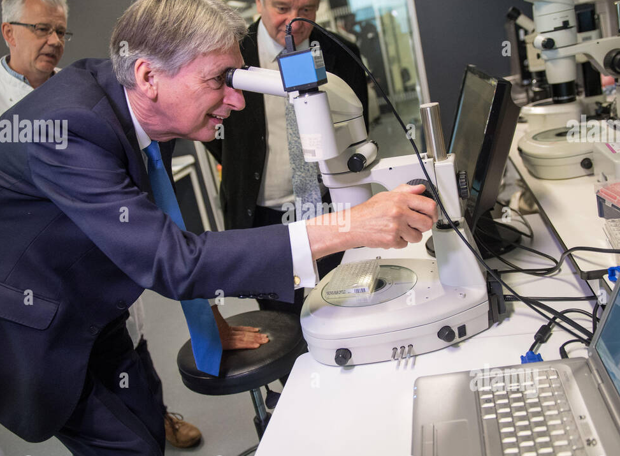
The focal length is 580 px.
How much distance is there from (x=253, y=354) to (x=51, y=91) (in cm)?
74

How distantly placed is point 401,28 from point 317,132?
3129mm

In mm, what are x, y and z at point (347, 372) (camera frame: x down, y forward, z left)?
(275, 1093, -72)

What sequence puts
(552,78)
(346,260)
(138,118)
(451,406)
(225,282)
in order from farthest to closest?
1. (552,78)
2. (346,260)
3. (138,118)
4. (225,282)
5. (451,406)

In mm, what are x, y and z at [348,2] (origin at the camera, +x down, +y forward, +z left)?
(-1545, 4029, -268)

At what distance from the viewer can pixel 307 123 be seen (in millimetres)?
1001

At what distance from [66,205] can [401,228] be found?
0.62 meters

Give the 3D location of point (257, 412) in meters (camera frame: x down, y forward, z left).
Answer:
(0.54, 1.69, 0.15)

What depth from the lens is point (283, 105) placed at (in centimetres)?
208

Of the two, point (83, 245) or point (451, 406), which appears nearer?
point (451, 406)

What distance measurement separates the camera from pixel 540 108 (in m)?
2.08

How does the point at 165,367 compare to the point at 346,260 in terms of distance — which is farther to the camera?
the point at 165,367

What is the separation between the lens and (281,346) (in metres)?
1.44

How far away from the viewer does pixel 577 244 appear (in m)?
1.28

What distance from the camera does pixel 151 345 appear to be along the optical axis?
321cm

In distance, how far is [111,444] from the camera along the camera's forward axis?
133 centimetres

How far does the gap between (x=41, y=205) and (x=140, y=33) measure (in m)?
0.40

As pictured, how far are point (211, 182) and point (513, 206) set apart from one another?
2.99 meters

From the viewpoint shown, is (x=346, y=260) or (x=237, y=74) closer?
(x=237, y=74)

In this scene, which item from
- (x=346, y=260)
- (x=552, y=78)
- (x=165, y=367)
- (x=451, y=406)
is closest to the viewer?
(x=451, y=406)

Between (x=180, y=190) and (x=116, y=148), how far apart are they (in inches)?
119

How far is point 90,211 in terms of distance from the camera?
1.06 m

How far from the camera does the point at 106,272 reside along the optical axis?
1242mm
